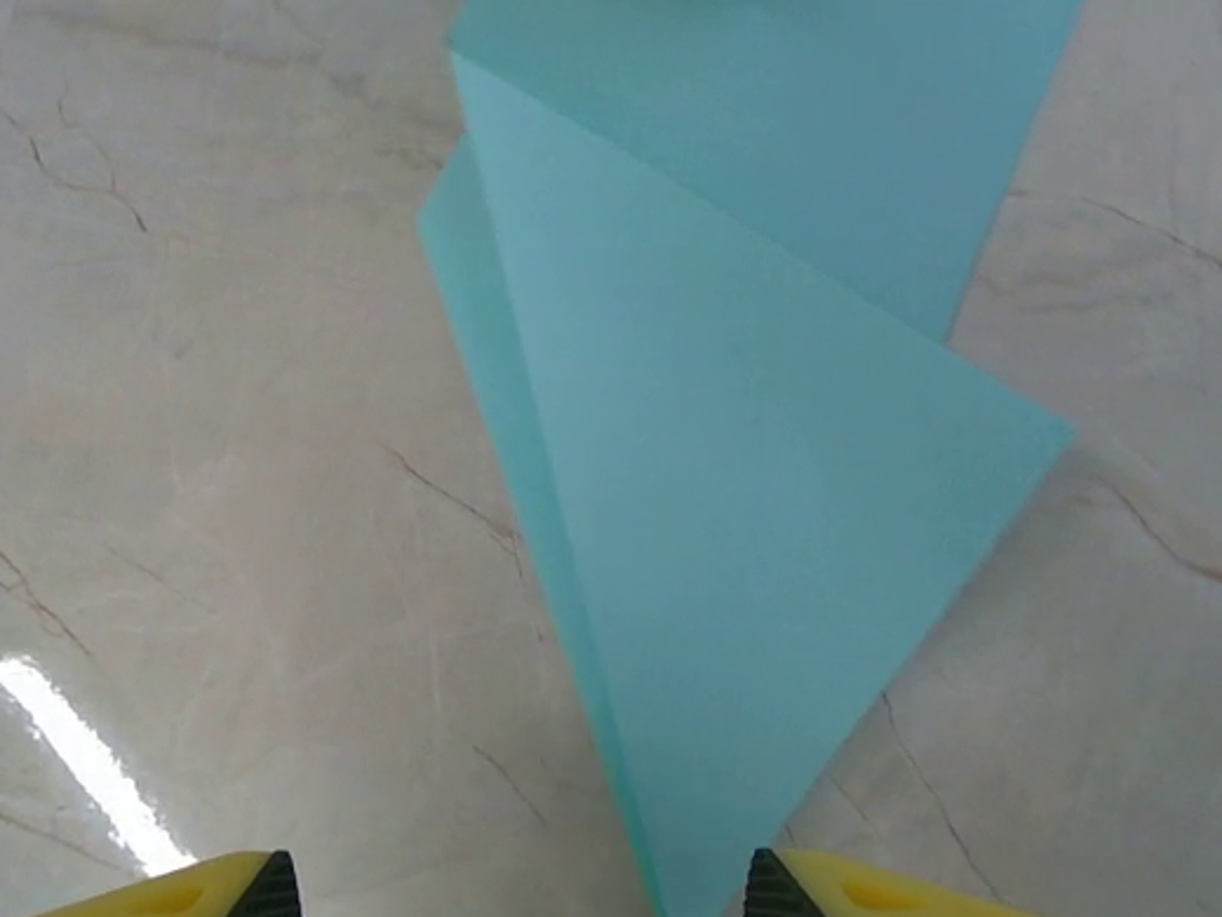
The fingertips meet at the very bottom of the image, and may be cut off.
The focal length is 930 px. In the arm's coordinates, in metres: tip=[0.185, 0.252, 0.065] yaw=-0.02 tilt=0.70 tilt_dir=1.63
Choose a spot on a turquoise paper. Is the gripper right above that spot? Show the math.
Turquoise paper: at (699, 154)
Where the gripper would land: (545, 853)
Error right in the picture ≈ 0.032 m
Error up in the picture ≈ 0.123 m
Picture right, in the arm's axes = (cos(yaw), sin(yaw)) = (cos(-0.02), sin(-0.02)) = (1.000, -0.020)
Picture up, in the arm's axes = (-sin(yaw), cos(yaw)) = (0.020, 1.000)
Move = error right × picture right + error up × picture up = 0.032 × (1.000, -0.020) + 0.123 × (0.020, 1.000) = (0.034, 0.122) m
Goal = tip + move = (0.185, 0.252) + (0.034, 0.122) = (0.219, 0.374) m
Distance to move = √(0.034² + 0.122²) = 0.127 m
Lined up (within 0.02 m)? 0.127 ≥ 0.02, so no
